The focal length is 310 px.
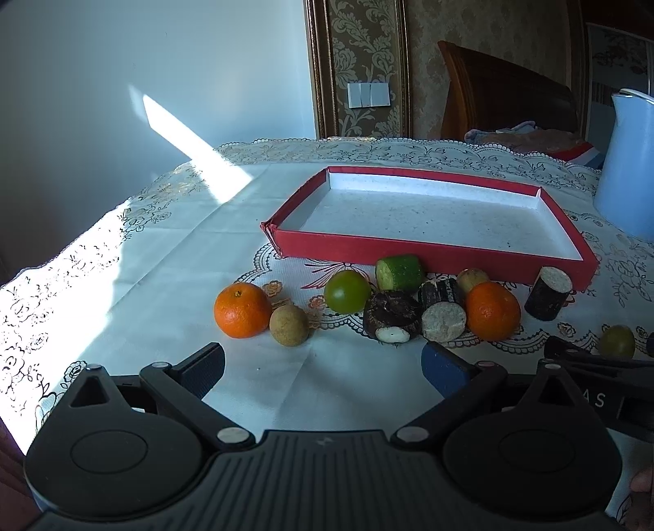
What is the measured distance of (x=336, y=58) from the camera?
812 millimetres

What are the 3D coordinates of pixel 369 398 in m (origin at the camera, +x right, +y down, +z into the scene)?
(0.028, 0.076, 0.171)

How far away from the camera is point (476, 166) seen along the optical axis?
0.511 metres

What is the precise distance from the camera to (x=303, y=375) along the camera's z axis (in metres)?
0.188

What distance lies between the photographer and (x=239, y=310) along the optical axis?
0.204 meters

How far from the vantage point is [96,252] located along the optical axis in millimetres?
355

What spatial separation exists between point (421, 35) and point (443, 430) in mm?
1385

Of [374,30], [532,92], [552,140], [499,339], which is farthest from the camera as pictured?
[532,92]

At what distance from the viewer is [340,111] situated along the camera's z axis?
0.921m

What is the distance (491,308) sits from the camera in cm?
18.2

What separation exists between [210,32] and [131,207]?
0.625 meters

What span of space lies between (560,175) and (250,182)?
0.644 metres

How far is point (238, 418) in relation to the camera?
0.160 meters

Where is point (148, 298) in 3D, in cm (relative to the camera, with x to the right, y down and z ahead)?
(-16.8, 2.6, 26.0)

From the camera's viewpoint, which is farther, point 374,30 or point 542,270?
point 374,30

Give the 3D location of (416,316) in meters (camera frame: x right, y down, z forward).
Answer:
(0.062, 0.030, 0.197)

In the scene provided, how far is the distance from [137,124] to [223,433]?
96.7cm

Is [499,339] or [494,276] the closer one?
[499,339]

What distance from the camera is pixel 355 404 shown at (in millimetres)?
168

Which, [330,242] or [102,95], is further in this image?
[102,95]

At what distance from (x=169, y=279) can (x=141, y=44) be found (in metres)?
0.825

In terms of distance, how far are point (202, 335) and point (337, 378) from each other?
0.110 meters

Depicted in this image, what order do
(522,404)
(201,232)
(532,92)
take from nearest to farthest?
(522,404) → (201,232) → (532,92)
